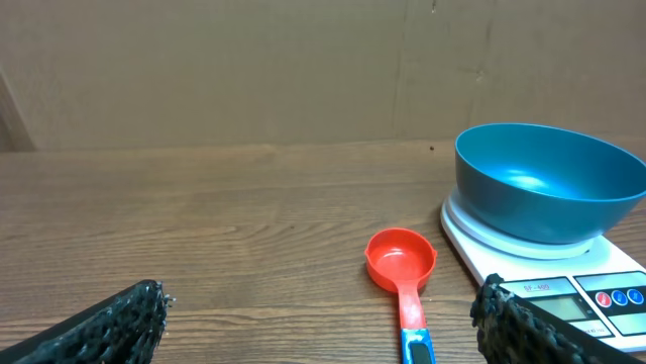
- Is the target, the blue bowl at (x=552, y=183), left or right of where the fingers are?
= right
- Is the gripper more to the left than the white scale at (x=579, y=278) is?
= yes
- The blue bowl is how far from the camera, in cm?
= 38.6
- After a 6.5 cm push forward along its pointing axis, is the end effector still shy of the white scale?
= yes
